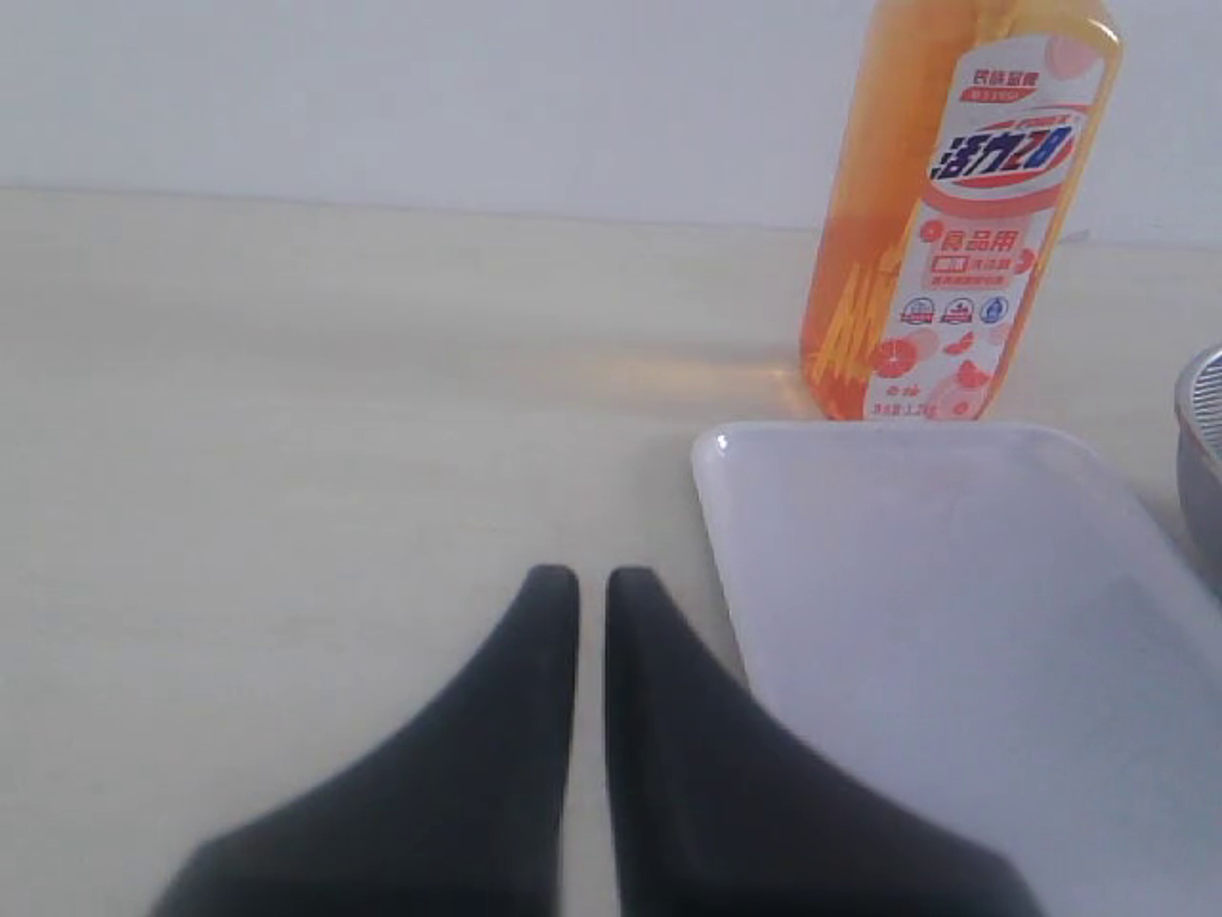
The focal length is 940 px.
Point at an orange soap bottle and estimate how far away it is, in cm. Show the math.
Position in the image: (957, 209)
Endpoints: (835, 179), (1058, 231)
Apparent span = sqrt((1058 - 835)^2 + (231 - 179)^2) = 229 px
True span: about 10.0 cm
Depth = focal length * true span / apparent span = 940 * 10.0 / 229 = 41.0 cm
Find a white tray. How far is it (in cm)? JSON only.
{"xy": [953, 631], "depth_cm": 36.3}
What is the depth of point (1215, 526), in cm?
34.2
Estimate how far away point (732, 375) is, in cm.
50.8
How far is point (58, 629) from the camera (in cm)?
34.2
